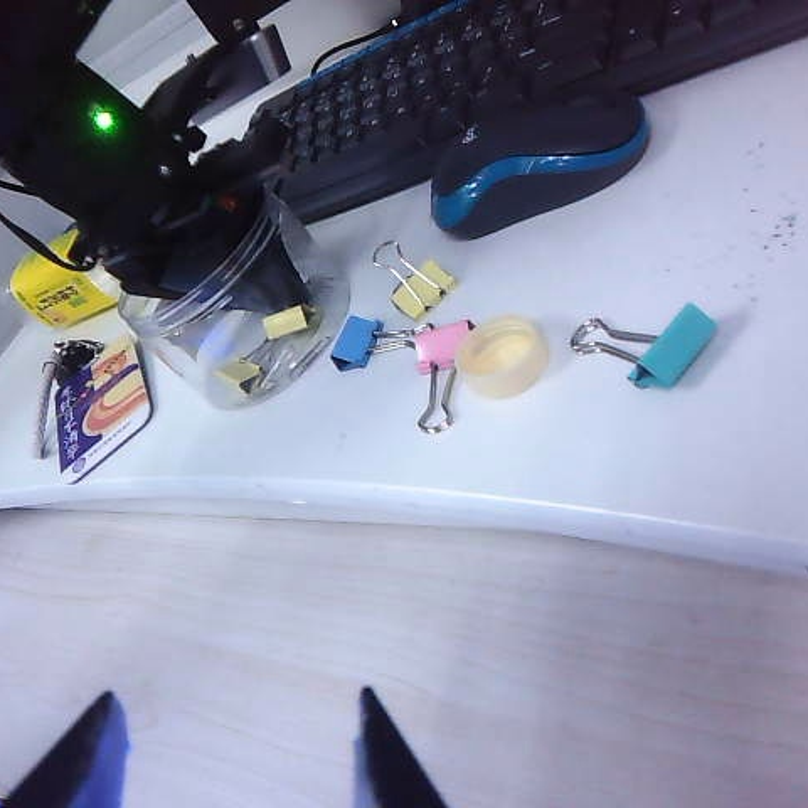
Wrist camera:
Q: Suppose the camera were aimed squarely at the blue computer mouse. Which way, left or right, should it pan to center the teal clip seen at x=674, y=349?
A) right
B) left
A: A
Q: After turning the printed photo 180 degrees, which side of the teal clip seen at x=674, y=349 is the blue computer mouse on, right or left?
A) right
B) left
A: A
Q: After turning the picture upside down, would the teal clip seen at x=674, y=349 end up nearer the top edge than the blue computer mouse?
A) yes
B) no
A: A
